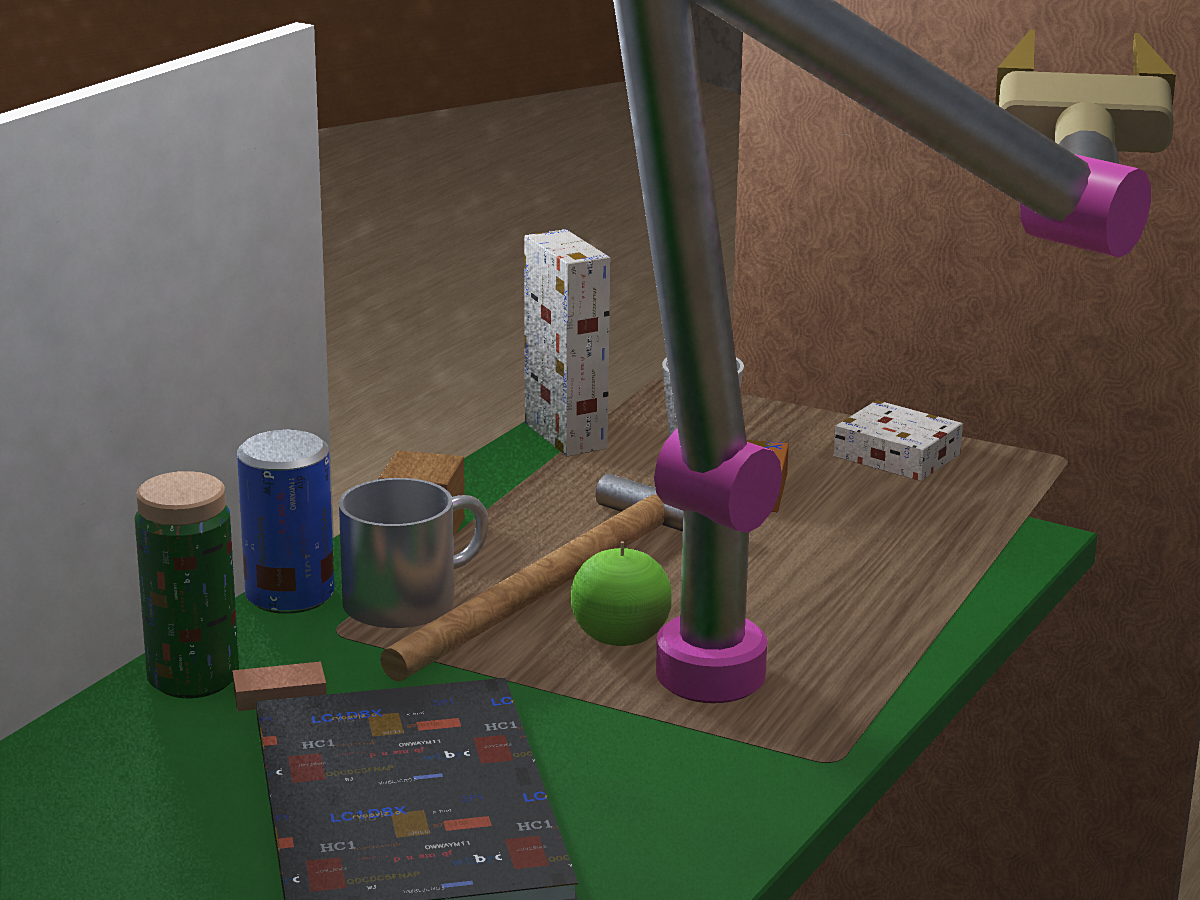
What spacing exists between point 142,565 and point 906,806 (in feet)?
3.82

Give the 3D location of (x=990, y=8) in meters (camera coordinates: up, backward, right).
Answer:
(0.405, -2.089, 0.358)

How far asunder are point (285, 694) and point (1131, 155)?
0.97 m

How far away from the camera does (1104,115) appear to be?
1.57 metres

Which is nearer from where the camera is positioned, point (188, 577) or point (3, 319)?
point (188, 577)

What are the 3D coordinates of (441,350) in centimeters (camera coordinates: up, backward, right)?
(18.3, -417.7, -29.1)

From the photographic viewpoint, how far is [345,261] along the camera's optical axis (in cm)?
462.5

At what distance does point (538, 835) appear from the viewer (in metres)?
1.38

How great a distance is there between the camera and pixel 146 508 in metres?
1.50

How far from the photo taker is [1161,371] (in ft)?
6.97

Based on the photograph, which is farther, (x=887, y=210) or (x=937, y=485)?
(x=887, y=210)

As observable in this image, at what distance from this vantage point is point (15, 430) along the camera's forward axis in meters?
1.84

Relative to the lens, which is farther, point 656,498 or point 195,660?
point 656,498

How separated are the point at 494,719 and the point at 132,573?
60.9cm

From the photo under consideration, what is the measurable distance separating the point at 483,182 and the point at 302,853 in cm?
386.3

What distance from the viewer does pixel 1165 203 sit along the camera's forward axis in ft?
6.78

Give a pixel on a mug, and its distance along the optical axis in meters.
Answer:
(402, 556), 1.628 meters

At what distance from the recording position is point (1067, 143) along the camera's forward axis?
1525 mm
